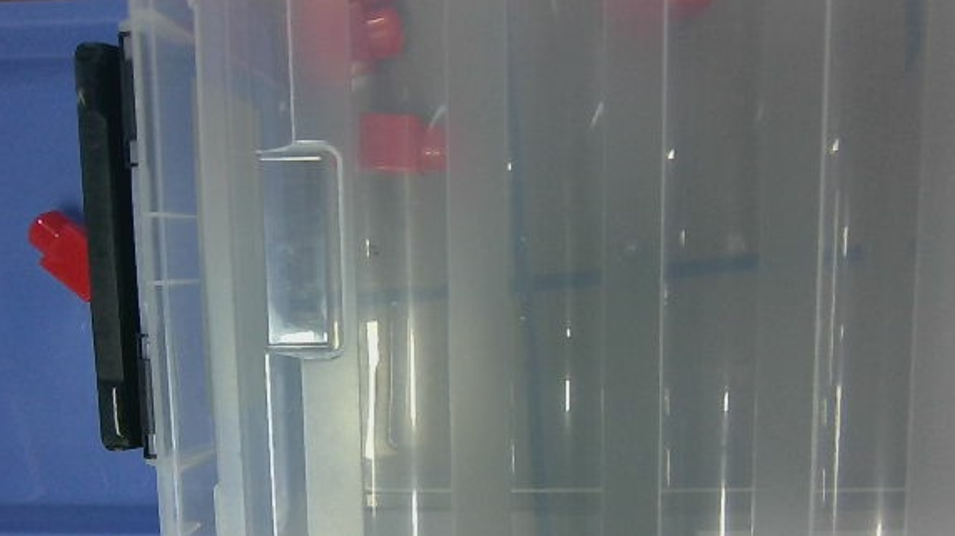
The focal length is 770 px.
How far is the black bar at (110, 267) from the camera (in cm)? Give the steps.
True size ≈ 16.9 cm
Opposite edges: (98, 44), (121, 450)
Size in pixels = √((121 - 98)² + (450 - 44)²) = 407 px
Depth = focal length · true size / size in pixels = 770 · 16.9 / 407 = 32.0 cm
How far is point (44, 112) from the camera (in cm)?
46.7
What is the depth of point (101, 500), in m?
0.493
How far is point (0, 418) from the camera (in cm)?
49.1
